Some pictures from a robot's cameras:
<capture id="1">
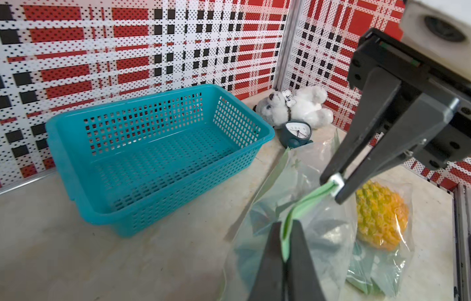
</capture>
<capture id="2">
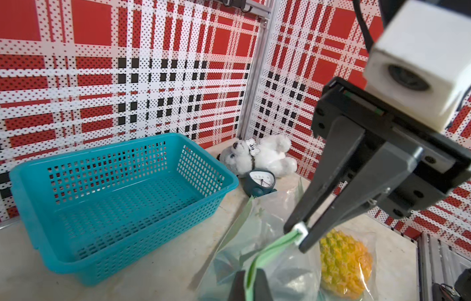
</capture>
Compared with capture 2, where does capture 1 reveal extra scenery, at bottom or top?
Bottom

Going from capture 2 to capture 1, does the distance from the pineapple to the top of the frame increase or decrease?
Decrease

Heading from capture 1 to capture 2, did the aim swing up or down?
Up

